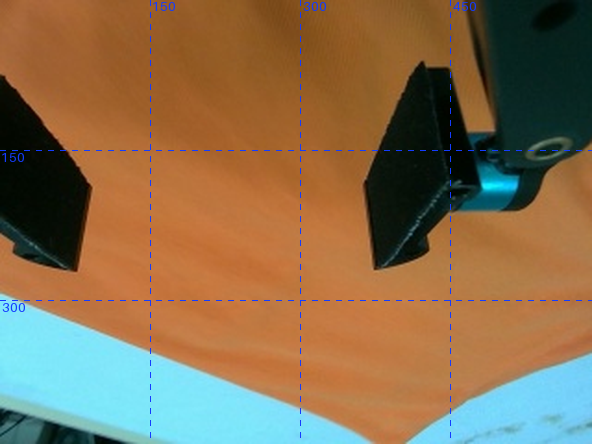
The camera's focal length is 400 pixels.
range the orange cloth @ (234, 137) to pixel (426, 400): 258 millimetres
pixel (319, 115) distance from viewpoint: 166 millimetres
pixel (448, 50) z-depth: 152 millimetres
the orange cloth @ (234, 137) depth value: 170 millimetres
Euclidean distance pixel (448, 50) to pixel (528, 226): 107 millimetres
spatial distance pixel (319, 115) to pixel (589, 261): 177 millimetres
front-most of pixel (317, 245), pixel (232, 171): pixel (232, 171)
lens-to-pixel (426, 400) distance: 315 millimetres
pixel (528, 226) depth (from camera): 212 millimetres
